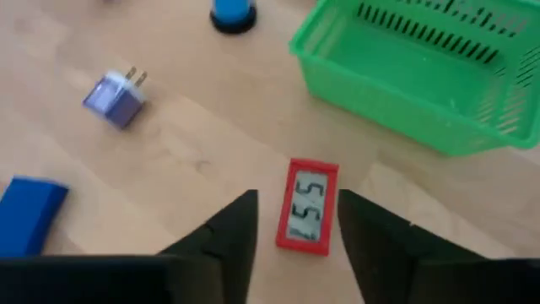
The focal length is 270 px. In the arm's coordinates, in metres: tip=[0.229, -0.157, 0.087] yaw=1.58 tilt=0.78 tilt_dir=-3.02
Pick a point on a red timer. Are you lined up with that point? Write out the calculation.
Red timer: at (306, 216)
Going straight down, the gripper lands at: (300, 229)
Error right in the picture ≈ 0.005 m
Error up in the picture ≈ 0.008 m
Picture right, in the arm's axes = (cos(yaw), sin(yaw)) = (cos(1.58), sin(1.58)) = (-0.009, 1.000)
Picture up, in the arm's axes = (-sin(yaw), cos(yaw)) = (-1.000, -0.009)
Move = error right * picture right + error up * picture up = 0.005 * (-0.009, 1.000) + 0.008 * (-1.000, -0.009) = (-0.008, 0.005) m
New position = tip + move = (0.229, -0.157) + (-0.008, 0.005) = (0.221, -0.152) m
Distance to move = sqrt((-0.008)^2 + 0.005^2) = 0.009 m
Lined up (within 0.02 m)? 0.009 < 0.02, so yes
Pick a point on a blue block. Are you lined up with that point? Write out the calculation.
Blue block: at (32, 198)
Going straight down, the gripper lands at: (300, 229)
Error right in the picture ≈ -0.196 m
Error up in the picture ≈ 0.022 m
Picture right, in the arm's axes = (cos(yaw), sin(yaw)) = (cos(1.58), sin(1.58)) = (-0.009, 1.000)
Picture up, in the arm's axes = (-sin(yaw), cos(yaw)) = (-1.000, -0.009)
Move = error right * picture right + error up * picture up = -0.196 * (-0.009, 1.000) + 0.022 * (-1.000, -0.009) = (-0.020, -0.196) m
New position = tip + move = (0.229, -0.157) + (-0.020, -0.196) = (0.209, -0.353) m
Distance to move = sqrt((-0.020)^2 + (-0.196)^2) = 0.197 m
Lined up (within 0.02 m)? 0.197 >= 0.02, so no
